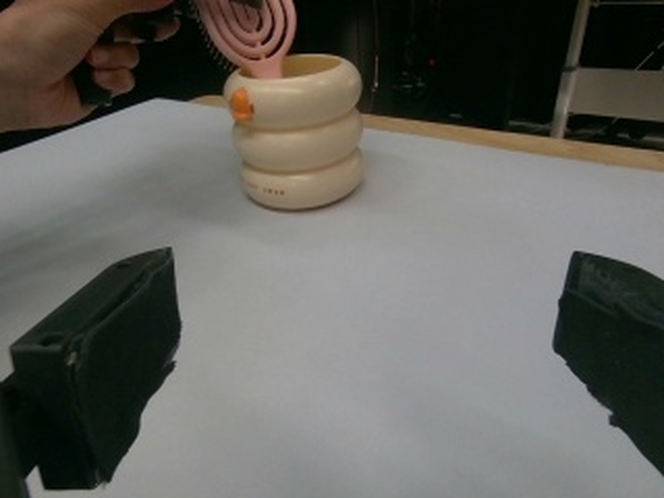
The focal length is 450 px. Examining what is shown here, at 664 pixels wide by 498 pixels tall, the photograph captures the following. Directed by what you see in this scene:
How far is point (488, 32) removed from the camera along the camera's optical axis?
164.1cm

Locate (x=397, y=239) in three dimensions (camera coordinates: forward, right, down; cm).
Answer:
(30.6, 4.4, -0.6)

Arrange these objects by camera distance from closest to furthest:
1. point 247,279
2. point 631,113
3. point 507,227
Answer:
point 247,279
point 507,227
point 631,113

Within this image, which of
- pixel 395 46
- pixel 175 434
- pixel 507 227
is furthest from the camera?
pixel 395 46

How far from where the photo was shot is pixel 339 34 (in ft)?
5.23

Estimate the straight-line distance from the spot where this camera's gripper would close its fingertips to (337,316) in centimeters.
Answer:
14.0

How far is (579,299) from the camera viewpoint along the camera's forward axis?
86 millimetres

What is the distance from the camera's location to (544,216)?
31.7cm

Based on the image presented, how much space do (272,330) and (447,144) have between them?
28.6 cm

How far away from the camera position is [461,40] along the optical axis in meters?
1.82

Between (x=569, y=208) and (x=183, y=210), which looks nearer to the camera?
(x=569, y=208)

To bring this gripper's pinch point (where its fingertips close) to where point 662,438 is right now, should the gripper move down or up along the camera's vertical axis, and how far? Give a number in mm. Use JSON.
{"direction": "down", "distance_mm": 22}

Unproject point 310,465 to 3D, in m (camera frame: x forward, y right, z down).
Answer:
(0.178, -0.009, 0.086)

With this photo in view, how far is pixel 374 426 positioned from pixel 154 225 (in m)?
0.24

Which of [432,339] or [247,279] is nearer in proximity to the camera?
[432,339]

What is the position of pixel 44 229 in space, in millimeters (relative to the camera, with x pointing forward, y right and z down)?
(358, -233, -16)

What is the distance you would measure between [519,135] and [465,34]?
1508mm

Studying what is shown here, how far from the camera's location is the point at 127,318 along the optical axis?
0.233 ft

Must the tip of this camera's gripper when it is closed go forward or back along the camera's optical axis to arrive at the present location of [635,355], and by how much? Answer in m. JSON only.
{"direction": "back", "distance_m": 0.040}

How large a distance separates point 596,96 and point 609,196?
1423 mm

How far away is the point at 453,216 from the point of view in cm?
32.7

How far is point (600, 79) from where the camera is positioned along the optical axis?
57.53 inches

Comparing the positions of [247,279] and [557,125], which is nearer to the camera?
[247,279]

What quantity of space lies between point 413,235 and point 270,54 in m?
0.16

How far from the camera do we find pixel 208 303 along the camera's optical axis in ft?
0.87

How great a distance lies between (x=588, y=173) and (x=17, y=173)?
0.55 m

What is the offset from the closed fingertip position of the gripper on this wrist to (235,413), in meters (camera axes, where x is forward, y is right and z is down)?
(0.087, -0.049, 0.067)
